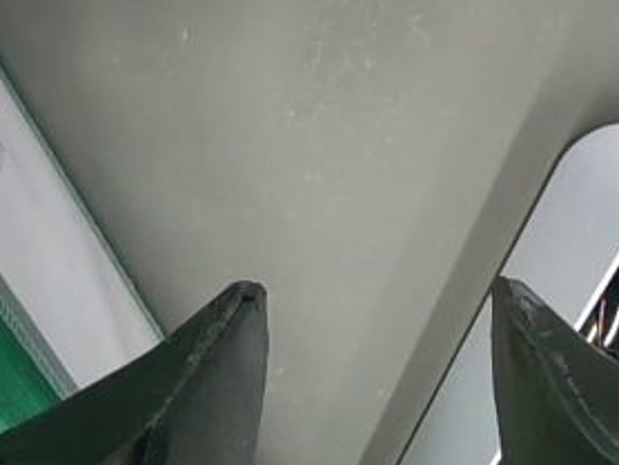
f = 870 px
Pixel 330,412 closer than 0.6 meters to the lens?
Yes
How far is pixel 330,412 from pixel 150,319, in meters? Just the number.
0.085
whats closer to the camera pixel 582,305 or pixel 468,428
pixel 582,305
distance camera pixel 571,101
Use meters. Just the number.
0.222
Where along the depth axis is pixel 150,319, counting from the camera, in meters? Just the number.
0.219
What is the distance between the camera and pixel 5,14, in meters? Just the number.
0.177
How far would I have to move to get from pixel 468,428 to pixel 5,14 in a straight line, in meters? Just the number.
0.176
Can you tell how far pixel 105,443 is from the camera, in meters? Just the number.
0.083
